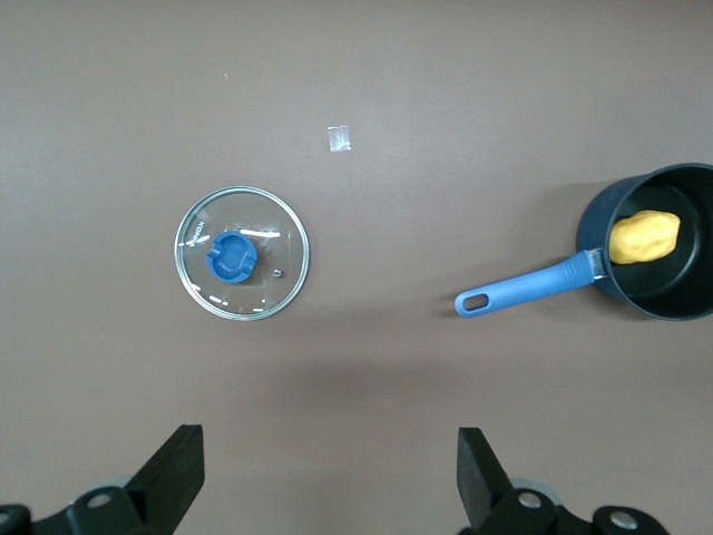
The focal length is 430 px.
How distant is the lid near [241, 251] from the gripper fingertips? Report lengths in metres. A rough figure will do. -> 0.38 m
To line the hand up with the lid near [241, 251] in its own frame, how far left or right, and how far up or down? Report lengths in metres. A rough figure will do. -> 0.13 m left, 0.06 m up
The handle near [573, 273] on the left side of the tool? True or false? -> false
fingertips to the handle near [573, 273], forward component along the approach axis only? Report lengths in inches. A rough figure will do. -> 12 in
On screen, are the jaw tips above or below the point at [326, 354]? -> below
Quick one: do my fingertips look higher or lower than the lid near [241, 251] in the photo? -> lower
